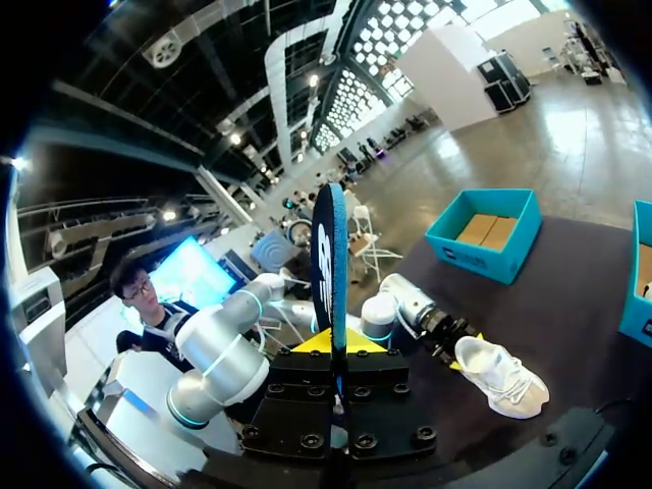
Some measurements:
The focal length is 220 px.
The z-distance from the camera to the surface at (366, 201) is 5666 mm.
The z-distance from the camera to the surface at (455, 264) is 735 mm.
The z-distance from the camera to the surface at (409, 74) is 4199 mm.
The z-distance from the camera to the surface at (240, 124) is 5294 mm.
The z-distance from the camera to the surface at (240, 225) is 6685 mm.
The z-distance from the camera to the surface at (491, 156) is 2630 mm.
